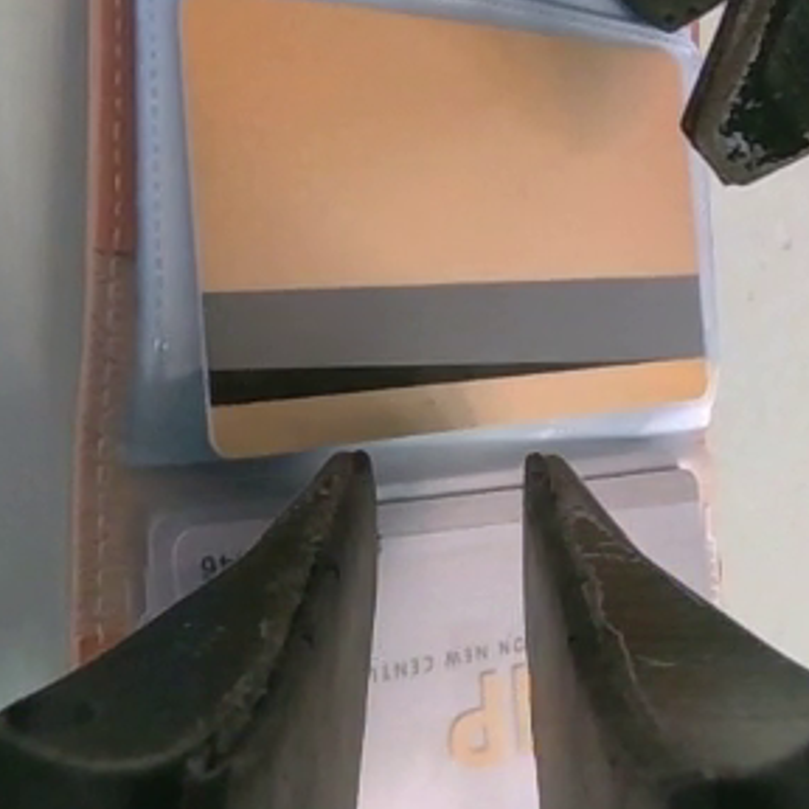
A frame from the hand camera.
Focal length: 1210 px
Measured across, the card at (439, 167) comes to 5 cm.
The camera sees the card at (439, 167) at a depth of 16 cm.
